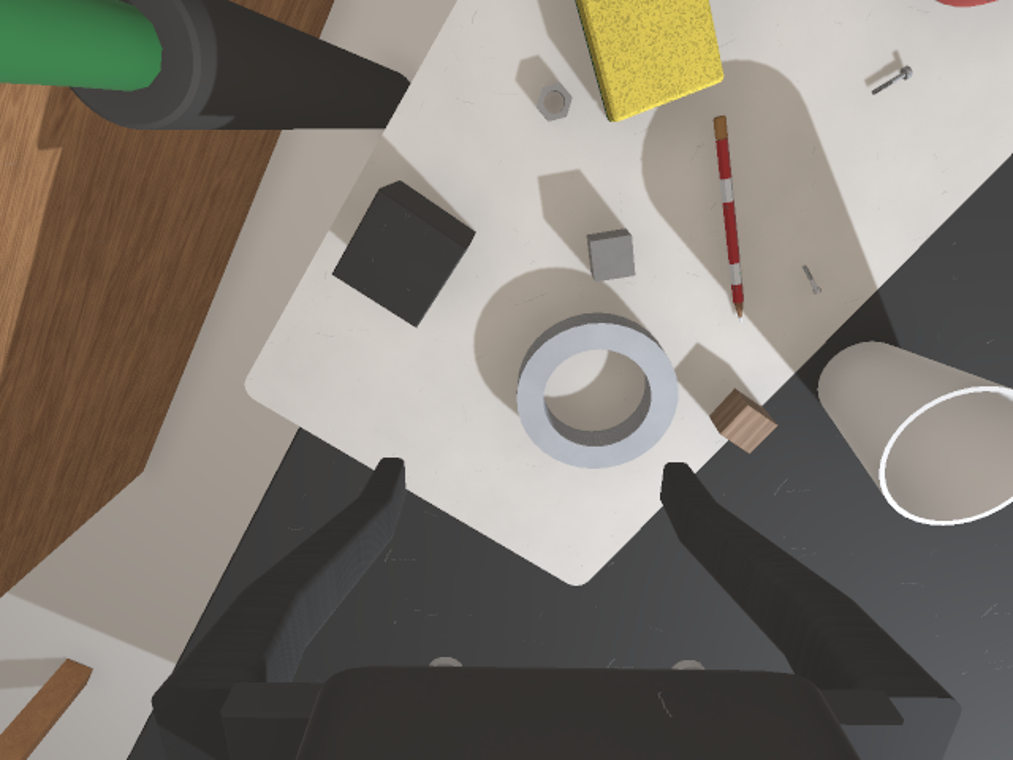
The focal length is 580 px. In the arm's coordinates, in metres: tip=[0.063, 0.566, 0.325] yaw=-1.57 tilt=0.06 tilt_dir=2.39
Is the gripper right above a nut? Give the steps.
Nut: at (565, 102)
Where the gripper would land: (532, 275)
Offset right in the image ≈ 0.017 m
Offset up in the image ≈ 0.107 m
Image right, in the arm's axes = (cos(yaw), sin(yaw)) = (cos(-1.57), sin(-1.57)) = (0.001, -1.000)
Image up, in the arm's axes = (-sin(yaw), cos(yaw)) = (1.000, 0.001)
Move = offset right × image right + offset up × image up = 0.017 × (0.001, -1.000) + 0.107 × (1.000, 0.001) = (0.107, -0.017) m
New position = tip + move = (0.063, 0.566) + (0.107, -0.017) = (0.170, 0.549) m
Length of the move = √(0.107² + (-0.017)²) = 0.108 m
Lined up (within 0.02 m)? 0.108 ≥ 0.02, so no
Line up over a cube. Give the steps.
Cube: at (404, 252)
Where the gripper would land: (532, 275)
Offset right in the image ≈ -0.075 m
Offset up in the image ≈ 0.024 m
Image right, in the arm's axes = (cos(yaw), sin(yaw)) = (cos(-1.57), sin(-1.57)) = (0.001, -1.000)
Image up, in the arm's axes = (-sin(yaw), cos(yaw)) = (1.000, 0.001)
Move = offset right × image right + offset up × image up = -0.075 × (0.001, -1.000) + 0.024 × (1.000, 0.001) = (0.024, 0.075) m
New position = tip + move = (0.063, 0.566) + (0.024, 0.075) = (0.087, 0.641) m
Length of the move = √(0.024² + 0.075²) = 0.079 m
Lined up already (within 0.02 m)? 0.079 ≥ 0.02, so no
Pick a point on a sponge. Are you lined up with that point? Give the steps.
Sponge: at (649, 51)
Where the gripper would land: (532, 275)
Offset right in the image ≈ 0.060 m
Offset up in the image ≈ 0.132 m
Image right, in the arm's axes = (cos(yaw), sin(yaw)) = (cos(-1.57), sin(-1.57)) = (0.001, -1.000)
Image up, in the arm's axes = (-sin(yaw), cos(yaw)) = (1.000, 0.001)
Move = offset right × image right + offset up × image up = 0.060 × (0.001, -1.000) + 0.132 × (1.000, 0.001) = (0.132, -0.060) m
New position = tip + move = (0.063, 0.566) + (0.132, -0.060) = (0.195, 0.506) m
Length of the move = √(0.132² + (-0.060)²) = 0.145 m
Lined up (within 0.02 m)? 0.145 ≥ 0.02, so no
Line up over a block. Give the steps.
Block: at (611, 255)
Where the gripper would land: (532, 275)
Offset right in the image ≈ 0.050 m
Offset up in the image ≈ 0.020 m
Image right, in the arm's axes = (cos(yaw), sin(yaw)) = (cos(-1.57), sin(-1.57)) = (0.001, -1.000)
Image up, in the arm's axes = (-sin(yaw), cos(yaw)) = (1.000, 0.001)
Move = offset right × image right + offset up × image up = 0.050 × (0.001, -1.000) + 0.020 × (1.000, 0.001) = (0.020, -0.050) m
New position = tip + move = (0.063, 0.566) + (0.020, -0.050) = (0.083, 0.516) m
Length of the move = √(0.020² + (-0.050)²) = 0.054 m
Lined up already (within 0.02 m)? 0.054 ≥ 0.02, so no
